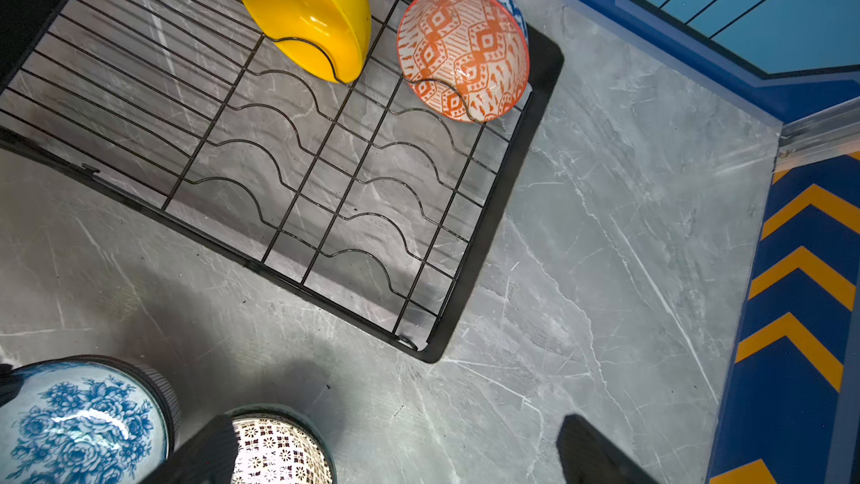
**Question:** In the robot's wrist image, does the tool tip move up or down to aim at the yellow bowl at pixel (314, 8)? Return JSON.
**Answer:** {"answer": "up"}

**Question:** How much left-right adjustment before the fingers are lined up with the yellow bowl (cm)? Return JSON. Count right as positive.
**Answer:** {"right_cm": -7}

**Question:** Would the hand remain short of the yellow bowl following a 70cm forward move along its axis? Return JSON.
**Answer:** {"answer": false}

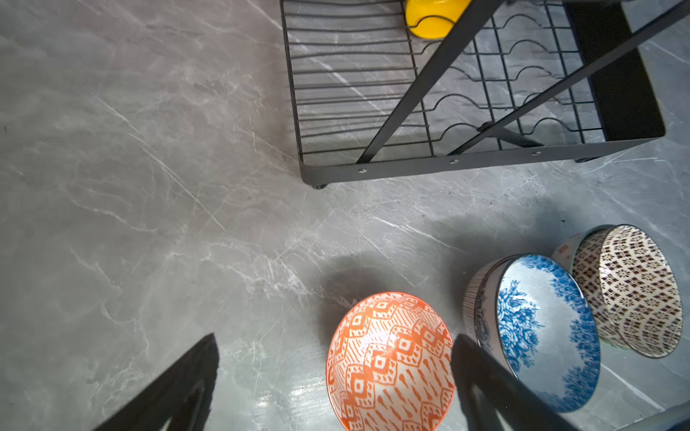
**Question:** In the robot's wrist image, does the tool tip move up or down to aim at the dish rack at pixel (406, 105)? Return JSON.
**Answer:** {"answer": "up"}

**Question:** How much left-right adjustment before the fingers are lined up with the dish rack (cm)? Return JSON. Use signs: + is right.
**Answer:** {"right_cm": 4}

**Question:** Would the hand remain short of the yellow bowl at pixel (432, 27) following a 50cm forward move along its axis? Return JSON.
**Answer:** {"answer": false}

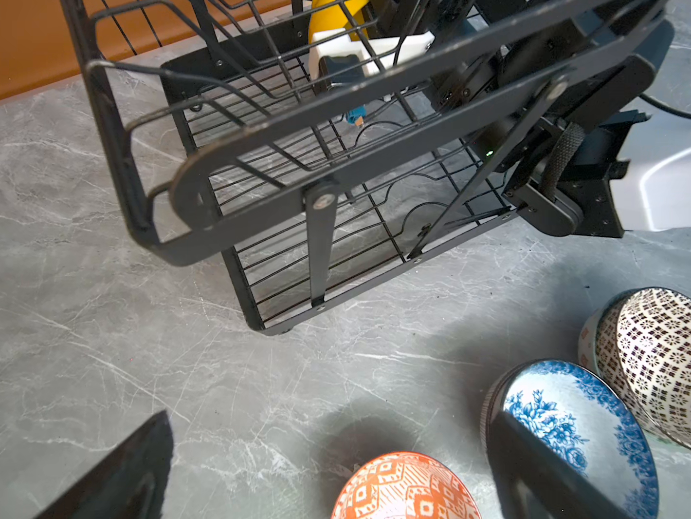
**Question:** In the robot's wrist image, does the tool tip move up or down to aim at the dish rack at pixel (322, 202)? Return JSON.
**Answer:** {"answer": "up"}

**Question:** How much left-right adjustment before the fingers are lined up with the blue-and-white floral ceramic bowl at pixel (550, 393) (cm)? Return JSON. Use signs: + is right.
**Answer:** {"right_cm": 19}

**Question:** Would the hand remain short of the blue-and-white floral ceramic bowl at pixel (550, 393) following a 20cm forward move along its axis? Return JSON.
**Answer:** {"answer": false}

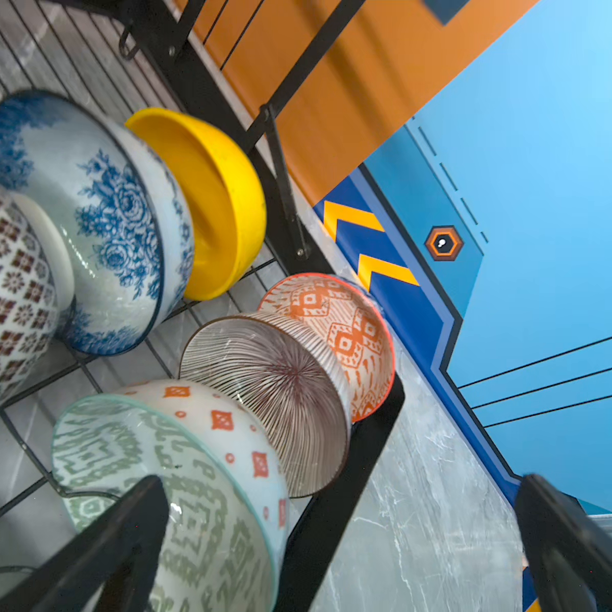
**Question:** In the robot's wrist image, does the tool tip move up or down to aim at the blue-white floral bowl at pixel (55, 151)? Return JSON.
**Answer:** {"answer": "up"}

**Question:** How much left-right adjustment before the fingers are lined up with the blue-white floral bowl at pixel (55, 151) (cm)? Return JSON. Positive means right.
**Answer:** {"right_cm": -13}

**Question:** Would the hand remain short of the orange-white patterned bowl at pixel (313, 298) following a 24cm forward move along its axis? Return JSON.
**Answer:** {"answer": false}

